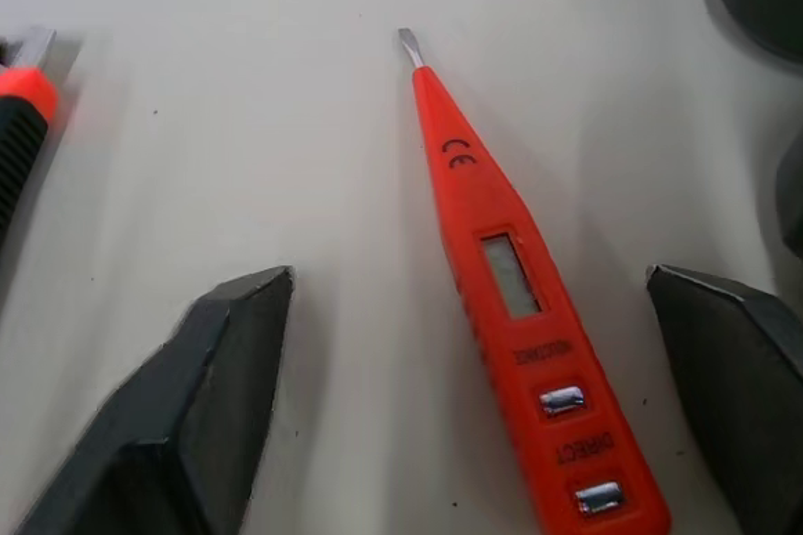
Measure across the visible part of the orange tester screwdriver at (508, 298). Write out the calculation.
True size ≈ 1.7 cm
Opposite edges: (467, 318), (559, 275)
Apparent size = √((559 − 467)² + (318 − 275)²) = 102 px
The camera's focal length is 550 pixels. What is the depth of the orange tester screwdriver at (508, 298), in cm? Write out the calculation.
Depth = focal length × true size ÷ apparent size = 550 × 1.7 ÷ 102 = 9.2 cm
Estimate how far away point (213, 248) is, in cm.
11.0
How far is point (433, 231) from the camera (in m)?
0.108
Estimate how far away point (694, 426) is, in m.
0.084
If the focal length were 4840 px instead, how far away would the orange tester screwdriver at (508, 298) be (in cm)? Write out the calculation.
Depth = focal length × true size ÷ apparent size = 4840 × 1.7 ÷ 102 = 80.7 cm
